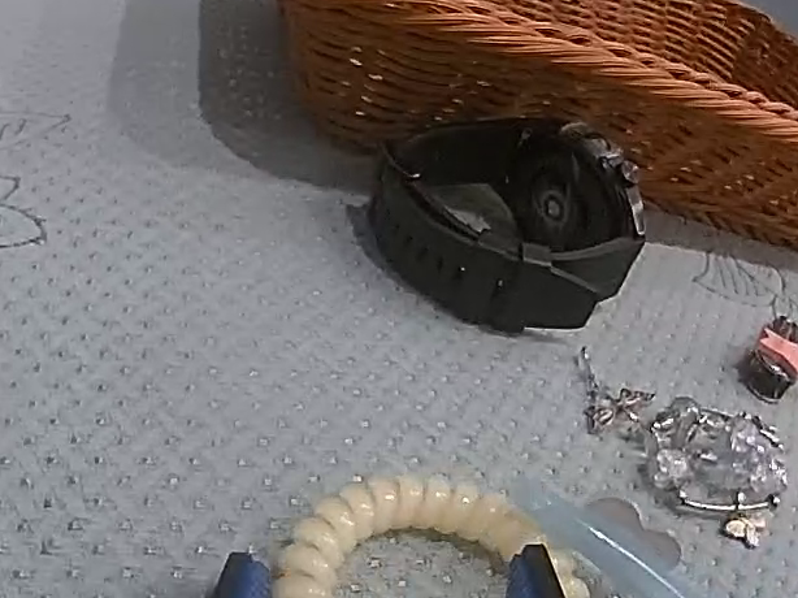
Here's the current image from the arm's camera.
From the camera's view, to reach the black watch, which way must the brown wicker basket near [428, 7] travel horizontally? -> right
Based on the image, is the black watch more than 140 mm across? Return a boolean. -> false
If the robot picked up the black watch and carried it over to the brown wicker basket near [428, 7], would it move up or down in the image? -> up
